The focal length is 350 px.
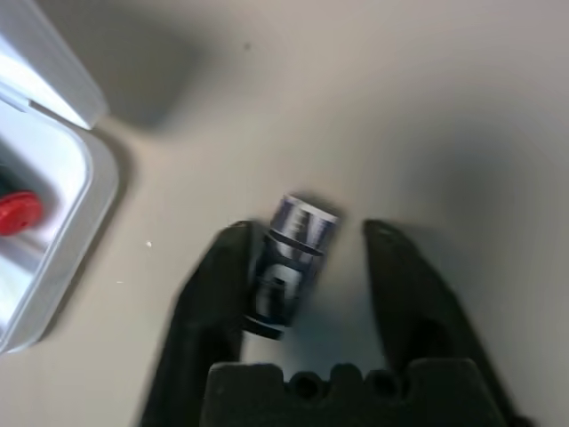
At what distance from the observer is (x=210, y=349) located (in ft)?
0.247

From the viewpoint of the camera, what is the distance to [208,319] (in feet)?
0.252

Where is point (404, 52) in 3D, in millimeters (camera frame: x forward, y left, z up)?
(115, -42, 53)

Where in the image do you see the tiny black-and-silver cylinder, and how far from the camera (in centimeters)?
(290, 262), 11.1 centimeters

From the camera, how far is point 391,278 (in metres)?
0.093

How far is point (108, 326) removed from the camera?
4.85 inches

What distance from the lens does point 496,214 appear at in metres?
0.112

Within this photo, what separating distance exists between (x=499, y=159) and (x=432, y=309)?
6.4 cm

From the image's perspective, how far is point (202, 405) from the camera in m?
0.064

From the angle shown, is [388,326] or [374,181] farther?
[374,181]

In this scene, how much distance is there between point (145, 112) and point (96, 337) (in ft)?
0.269

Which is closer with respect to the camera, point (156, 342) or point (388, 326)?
point (388, 326)

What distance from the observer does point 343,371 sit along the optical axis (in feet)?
0.205

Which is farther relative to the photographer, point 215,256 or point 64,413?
point 64,413

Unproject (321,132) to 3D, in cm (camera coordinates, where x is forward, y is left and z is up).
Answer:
(11.7, -1.4, 2.7)

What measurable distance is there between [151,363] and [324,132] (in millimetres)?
100

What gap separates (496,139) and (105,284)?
14.2 cm

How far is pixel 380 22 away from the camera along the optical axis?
0.116m
